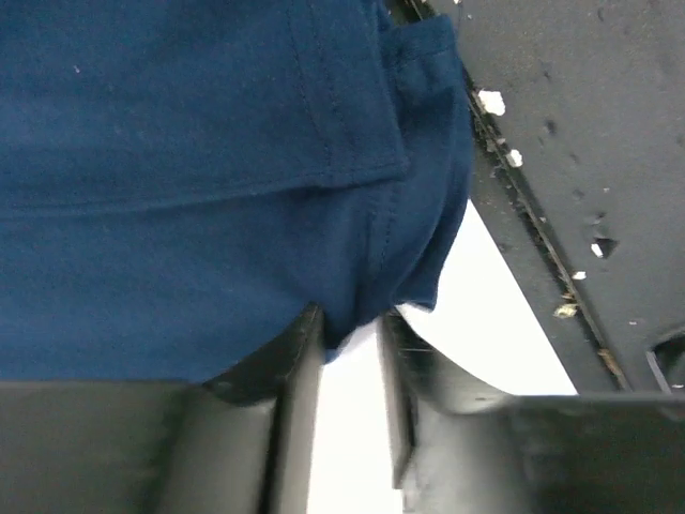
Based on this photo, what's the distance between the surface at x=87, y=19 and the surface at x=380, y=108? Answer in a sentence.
The distance from the surface at x=87, y=19 to the surface at x=380, y=108 is 92 mm.
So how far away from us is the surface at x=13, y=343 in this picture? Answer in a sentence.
From where the picture was taken, the surface at x=13, y=343 is about 155 mm away.
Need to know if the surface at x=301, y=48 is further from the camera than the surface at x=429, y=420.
yes
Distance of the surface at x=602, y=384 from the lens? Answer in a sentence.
The distance from the camera to the surface at x=602, y=384 is 149 mm.
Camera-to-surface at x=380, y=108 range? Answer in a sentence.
The surface at x=380, y=108 appears at a camera distance of 115 mm.
